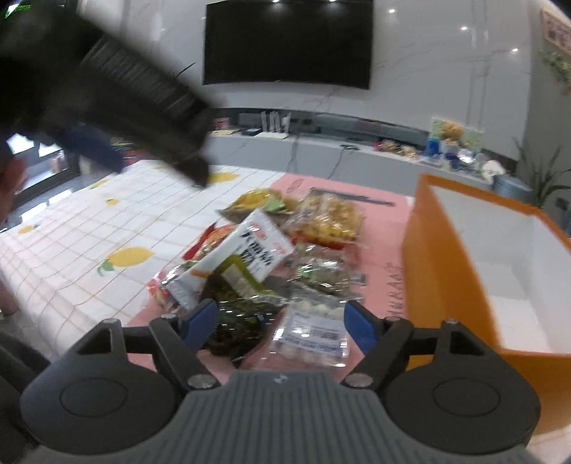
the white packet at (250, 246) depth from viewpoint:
0.261 metres
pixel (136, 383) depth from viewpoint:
0.051 metres
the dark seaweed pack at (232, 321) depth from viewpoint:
0.199 metres
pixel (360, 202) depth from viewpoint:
0.483 metres
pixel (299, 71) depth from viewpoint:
1.404 metres
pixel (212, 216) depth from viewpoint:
0.410 metres
